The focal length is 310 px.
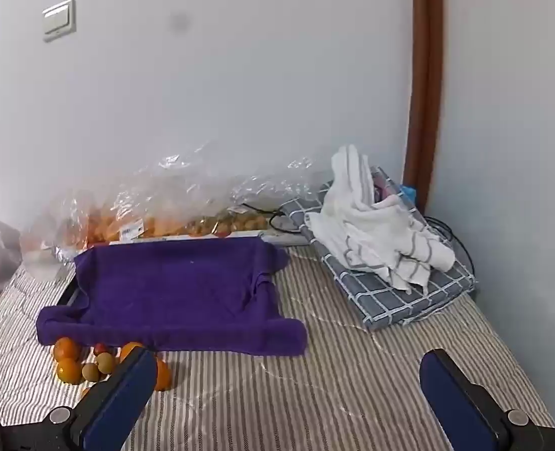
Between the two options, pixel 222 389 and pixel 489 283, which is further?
pixel 489 283

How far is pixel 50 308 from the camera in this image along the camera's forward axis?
1.180ft

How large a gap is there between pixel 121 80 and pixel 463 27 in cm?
69.3

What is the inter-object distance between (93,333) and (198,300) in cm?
16.4

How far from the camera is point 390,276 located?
1.364ft

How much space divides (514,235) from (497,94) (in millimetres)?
248

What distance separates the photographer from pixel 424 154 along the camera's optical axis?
649 millimetres

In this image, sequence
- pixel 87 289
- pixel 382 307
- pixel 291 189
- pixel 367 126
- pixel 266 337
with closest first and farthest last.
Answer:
pixel 266 337, pixel 382 307, pixel 87 289, pixel 291 189, pixel 367 126

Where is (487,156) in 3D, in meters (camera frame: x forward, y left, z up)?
(0.464, -0.380, 0.137)

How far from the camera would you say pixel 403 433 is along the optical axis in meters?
0.249

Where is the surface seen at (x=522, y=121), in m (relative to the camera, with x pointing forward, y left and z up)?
(0.362, -0.388, 0.183)

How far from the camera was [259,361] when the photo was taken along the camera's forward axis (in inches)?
13.62

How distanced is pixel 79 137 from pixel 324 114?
1.777 ft

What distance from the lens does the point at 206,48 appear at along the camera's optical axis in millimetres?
535

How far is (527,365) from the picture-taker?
35.5 centimetres

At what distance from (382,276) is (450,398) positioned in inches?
14.05

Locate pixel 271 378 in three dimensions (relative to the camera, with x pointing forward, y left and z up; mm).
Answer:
(324, 7, -174)

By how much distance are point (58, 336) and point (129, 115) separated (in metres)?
0.449

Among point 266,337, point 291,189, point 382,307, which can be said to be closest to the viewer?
point 266,337

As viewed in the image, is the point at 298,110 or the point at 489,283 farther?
the point at 298,110

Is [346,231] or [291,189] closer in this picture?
[346,231]

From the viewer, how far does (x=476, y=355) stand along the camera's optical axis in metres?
0.326

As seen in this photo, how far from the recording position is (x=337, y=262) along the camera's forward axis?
0.449 m
